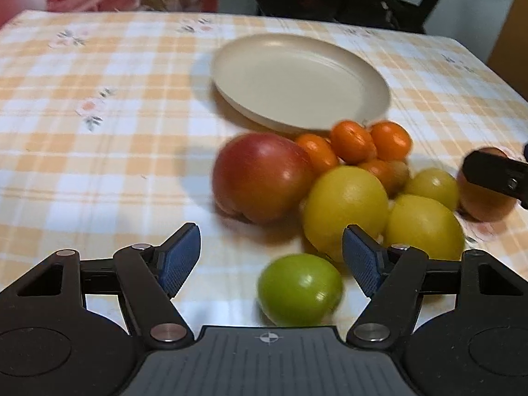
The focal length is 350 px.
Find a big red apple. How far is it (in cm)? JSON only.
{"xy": [262, 175], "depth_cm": 21.0}
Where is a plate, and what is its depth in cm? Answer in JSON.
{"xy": [291, 83], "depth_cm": 38.2}
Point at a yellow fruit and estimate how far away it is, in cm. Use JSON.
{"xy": [347, 195], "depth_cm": 20.8}
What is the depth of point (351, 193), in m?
0.209
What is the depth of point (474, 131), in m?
0.379
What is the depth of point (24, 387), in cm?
3.6
